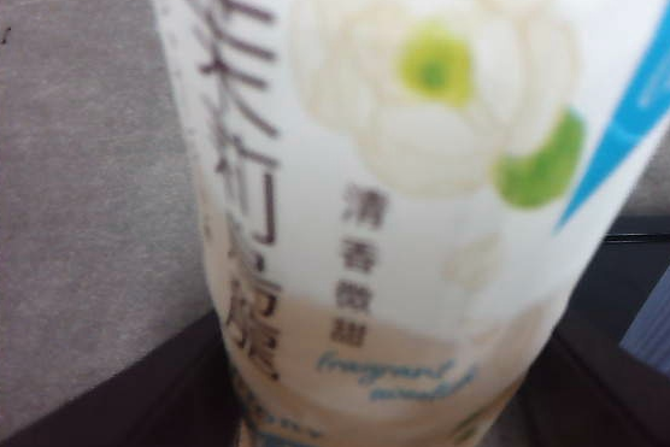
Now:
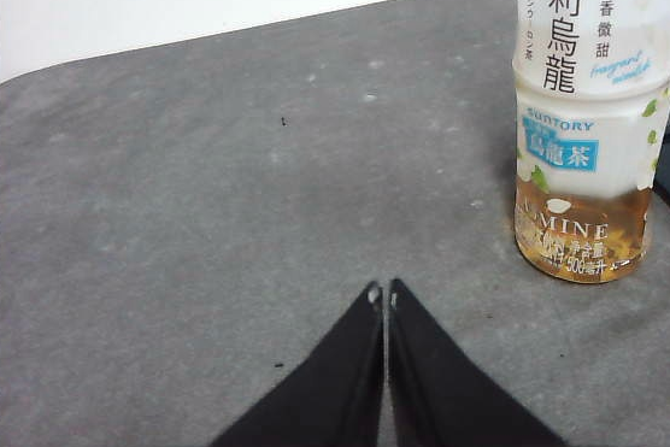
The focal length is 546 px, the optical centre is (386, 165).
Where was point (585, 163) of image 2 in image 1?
out of view
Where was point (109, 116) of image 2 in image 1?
out of view
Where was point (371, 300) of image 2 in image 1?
on the gripper
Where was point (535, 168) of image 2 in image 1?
hidden
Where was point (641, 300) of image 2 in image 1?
out of view
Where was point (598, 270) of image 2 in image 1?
out of view
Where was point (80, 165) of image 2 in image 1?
out of view
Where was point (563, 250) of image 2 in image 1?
out of view
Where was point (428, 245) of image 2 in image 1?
hidden
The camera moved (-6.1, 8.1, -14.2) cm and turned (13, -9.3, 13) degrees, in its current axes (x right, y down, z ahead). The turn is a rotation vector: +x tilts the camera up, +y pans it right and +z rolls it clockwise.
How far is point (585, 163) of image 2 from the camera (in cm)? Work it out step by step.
Match in image 1: out of view, so can't triangulate
Estimated depth ≈ 23.2 cm
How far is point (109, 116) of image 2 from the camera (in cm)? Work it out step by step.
Match in image 1: out of view, so can't triangulate
Estimated depth ≈ 51.4 cm
